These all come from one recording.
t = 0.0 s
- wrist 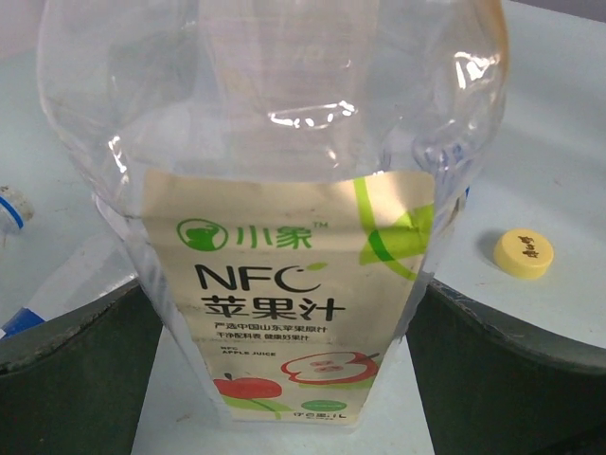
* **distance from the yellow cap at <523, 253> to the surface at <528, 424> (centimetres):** 18.8
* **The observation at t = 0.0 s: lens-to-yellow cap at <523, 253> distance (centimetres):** 23.9
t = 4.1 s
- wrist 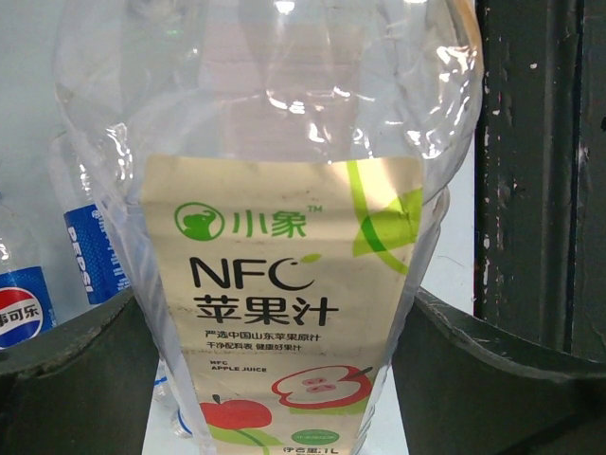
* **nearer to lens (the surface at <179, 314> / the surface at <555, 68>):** surface at <179, 314>
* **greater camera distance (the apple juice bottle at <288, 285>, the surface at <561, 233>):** surface at <561, 233>
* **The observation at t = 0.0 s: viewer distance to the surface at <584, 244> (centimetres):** 25.8
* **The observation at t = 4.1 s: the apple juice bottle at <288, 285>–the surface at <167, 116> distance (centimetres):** 4.2
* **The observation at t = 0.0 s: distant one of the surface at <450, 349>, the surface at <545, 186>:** surface at <545, 186>
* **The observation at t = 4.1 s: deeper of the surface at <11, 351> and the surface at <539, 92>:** surface at <539, 92>
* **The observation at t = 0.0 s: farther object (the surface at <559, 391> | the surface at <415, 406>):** surface at <415, 406>
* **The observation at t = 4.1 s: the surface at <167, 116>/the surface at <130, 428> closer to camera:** surface at <167, 116>
